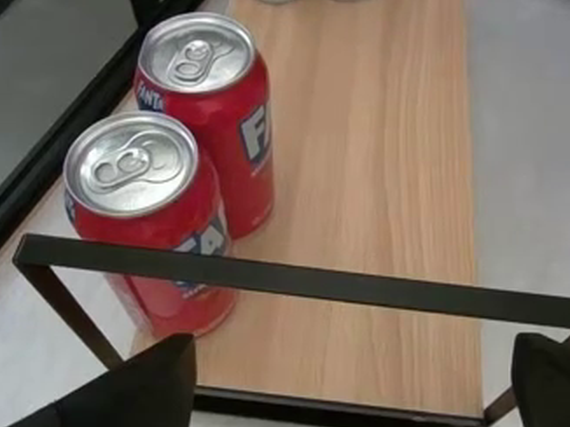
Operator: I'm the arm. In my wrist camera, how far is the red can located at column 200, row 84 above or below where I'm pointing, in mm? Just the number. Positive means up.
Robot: 42
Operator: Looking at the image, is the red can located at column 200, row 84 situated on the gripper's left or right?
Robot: left
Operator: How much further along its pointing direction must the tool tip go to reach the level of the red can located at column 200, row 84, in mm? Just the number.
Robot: 160
